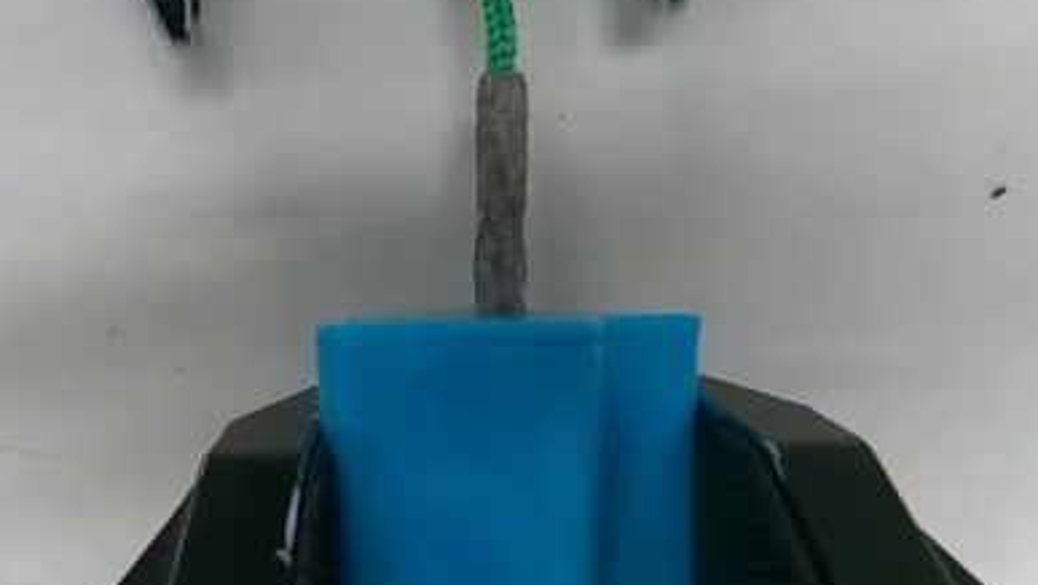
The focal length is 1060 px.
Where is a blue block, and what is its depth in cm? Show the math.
Location: (508, 452)
Endpoints: (339, 512), (687, 512)
Apparent span = 687 − 339 = 348 px
Actual span ≈ 2.8 cm
Distance from the camera = focal length × actual span ÷ apparent span = 1060 × 2.8 ÷ 348 = 8.5 cm
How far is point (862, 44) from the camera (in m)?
0.115
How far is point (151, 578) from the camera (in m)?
0.070
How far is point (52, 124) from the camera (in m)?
0.102
